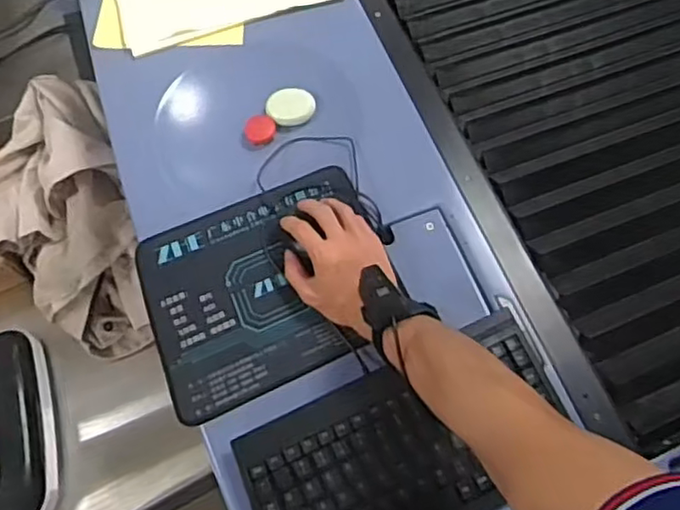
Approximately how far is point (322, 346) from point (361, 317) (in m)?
0.070

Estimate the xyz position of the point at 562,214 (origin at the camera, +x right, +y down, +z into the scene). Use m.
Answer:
(0.252, -0.051, 0.712)

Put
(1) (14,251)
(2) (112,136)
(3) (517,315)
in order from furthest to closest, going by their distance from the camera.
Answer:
(1) (14,251) → (2) (112,136) → (3) (517,315)

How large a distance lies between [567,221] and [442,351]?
294 millimetres

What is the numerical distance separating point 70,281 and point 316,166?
385 millimetres

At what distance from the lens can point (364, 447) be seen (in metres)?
0.623

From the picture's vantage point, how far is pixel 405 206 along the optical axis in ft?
2.389

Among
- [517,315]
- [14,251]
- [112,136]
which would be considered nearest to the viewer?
[517,315]

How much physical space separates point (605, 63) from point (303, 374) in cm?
55.2

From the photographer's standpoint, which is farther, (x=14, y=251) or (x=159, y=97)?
(x=14, y=251)

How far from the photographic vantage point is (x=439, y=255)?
71.3cm

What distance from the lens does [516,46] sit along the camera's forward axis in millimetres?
827

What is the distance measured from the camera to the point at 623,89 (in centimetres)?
79.4

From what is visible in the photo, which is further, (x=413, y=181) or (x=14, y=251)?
(x=14, y=251)

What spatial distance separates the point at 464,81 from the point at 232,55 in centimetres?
31.0

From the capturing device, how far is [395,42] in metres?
0.809

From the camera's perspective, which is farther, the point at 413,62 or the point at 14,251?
the point at 14,251

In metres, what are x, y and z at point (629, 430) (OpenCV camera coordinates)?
(0.280, 0.161, 0.645)

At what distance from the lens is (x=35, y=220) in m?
0.931

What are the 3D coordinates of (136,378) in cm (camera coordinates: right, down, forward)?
(-30.4, 17.2, 101.4)

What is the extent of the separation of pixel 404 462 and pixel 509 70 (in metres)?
0.498

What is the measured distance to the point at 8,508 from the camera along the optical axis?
87.1cm

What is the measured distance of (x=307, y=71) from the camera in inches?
31.67
